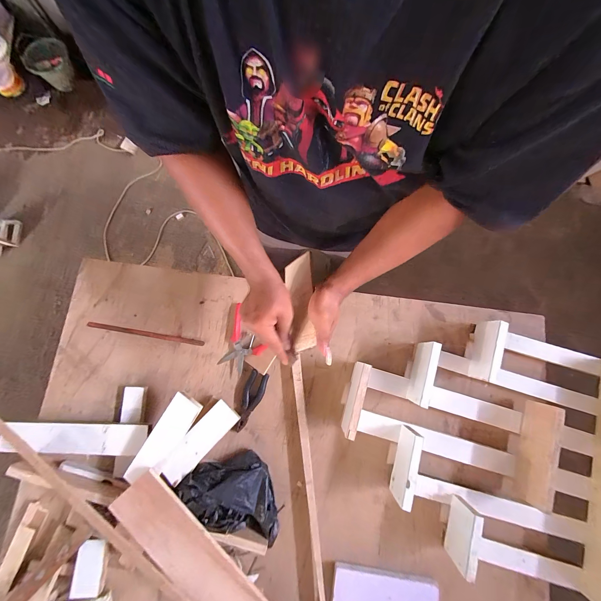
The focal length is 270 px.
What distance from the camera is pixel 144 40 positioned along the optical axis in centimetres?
22.6

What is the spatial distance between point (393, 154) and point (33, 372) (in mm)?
1848

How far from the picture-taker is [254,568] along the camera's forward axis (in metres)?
0.583

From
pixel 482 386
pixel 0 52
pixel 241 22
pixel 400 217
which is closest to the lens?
pixel 241 22

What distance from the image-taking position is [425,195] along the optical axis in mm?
378

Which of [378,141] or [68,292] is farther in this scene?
[68,292]

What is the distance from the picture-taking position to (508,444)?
0.619 m

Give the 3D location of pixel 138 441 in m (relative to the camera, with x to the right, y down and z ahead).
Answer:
(-0.357, 0.311, 0.593)

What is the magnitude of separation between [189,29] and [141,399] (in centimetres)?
67.6

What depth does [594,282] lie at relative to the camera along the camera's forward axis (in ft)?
4.102

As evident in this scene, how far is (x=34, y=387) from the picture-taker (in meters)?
1.311

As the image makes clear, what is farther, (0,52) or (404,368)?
(0,52)

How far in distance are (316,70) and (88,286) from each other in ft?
2.417

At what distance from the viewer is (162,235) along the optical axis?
141.3cm

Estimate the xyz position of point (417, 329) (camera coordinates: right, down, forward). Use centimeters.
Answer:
(28.6, 7.1, 65.7)

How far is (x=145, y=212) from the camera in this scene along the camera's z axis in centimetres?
143.3

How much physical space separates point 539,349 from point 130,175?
201.9 centimetres

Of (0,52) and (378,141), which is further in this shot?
(0,52)

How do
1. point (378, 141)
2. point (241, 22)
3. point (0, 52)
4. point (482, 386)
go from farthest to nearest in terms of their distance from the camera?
point (0, 52)
point (482, 386)
point (378, 141)
point (241, 22)

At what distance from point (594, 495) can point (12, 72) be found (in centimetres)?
277.6

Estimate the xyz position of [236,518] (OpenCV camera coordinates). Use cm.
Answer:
(-13.2, 45.2, 55.7)

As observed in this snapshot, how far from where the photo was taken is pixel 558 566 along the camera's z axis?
0.582 m

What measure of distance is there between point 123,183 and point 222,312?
4.613 ft
